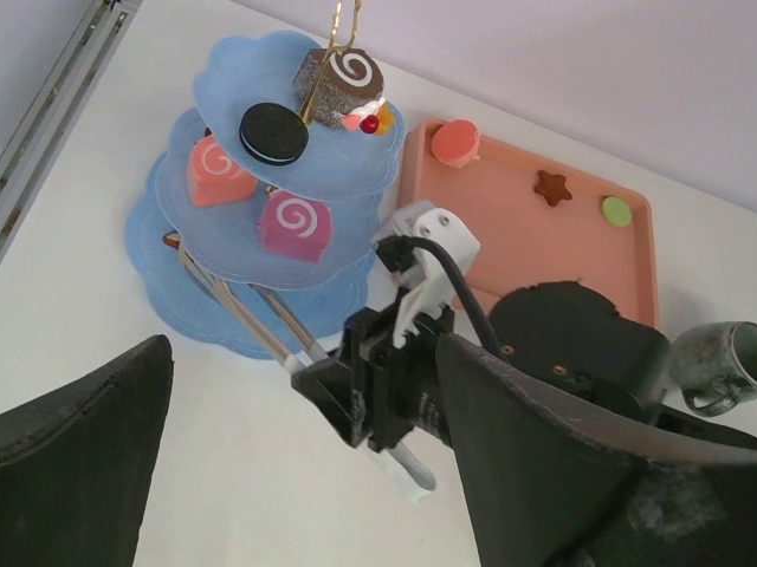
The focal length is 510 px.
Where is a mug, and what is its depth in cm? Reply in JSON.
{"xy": [726, 363], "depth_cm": 55.9}
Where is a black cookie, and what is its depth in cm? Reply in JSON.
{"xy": [275, 130], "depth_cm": 33.7}
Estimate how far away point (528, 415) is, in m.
0.09
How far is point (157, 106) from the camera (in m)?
0.57
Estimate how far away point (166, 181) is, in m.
0.42
